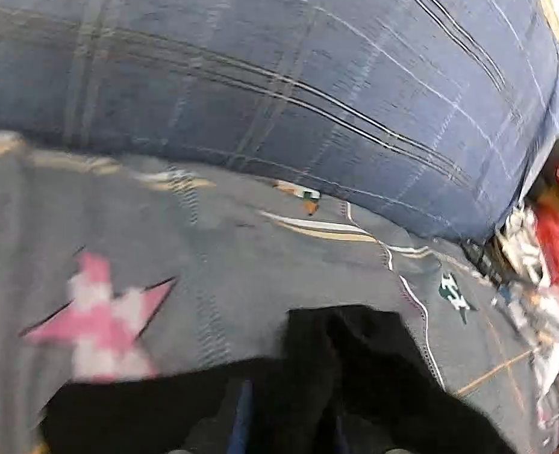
For this image, determine the depth of point 109,427. Answer: 12.4 centimeters.
Point to a big blue plaid quilt, then give the depth in cm. Answer: 234,37, 25.8 centimeters
How far back from the lens is point 157,360? Answer: 17.3 centimeters.
Of the pink star and point 72,192, is the latter farther from the camera? Reply YES or NO. Answer: YES.
